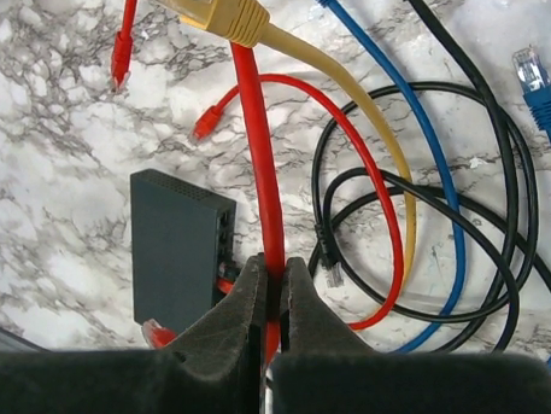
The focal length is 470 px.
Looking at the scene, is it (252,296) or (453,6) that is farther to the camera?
(453,6)

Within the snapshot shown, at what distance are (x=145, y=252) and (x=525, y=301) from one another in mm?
315

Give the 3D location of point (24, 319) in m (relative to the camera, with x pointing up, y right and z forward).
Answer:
(-0.161, -0.359, 0.693)

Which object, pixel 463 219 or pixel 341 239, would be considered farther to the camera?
pixel 341 239

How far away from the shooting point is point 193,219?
388mm

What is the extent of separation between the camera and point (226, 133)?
14.78 inches

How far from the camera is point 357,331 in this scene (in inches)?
14.18

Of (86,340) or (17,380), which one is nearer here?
(17,380)

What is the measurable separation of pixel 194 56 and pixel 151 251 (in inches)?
6.93

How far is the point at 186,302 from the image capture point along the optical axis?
42.5 cm

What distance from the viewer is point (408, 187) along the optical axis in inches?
11.11

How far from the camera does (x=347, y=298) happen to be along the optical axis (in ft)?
1.164

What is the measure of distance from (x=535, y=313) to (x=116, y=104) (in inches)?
14.93

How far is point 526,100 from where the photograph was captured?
9.45 inches

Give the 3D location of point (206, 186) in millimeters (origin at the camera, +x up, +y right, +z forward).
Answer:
(17, -58, 404)

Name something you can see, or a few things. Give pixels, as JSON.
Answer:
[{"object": "red cable", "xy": [257, 152]}]

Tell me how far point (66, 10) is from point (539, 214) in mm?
428

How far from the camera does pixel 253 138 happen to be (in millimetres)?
126
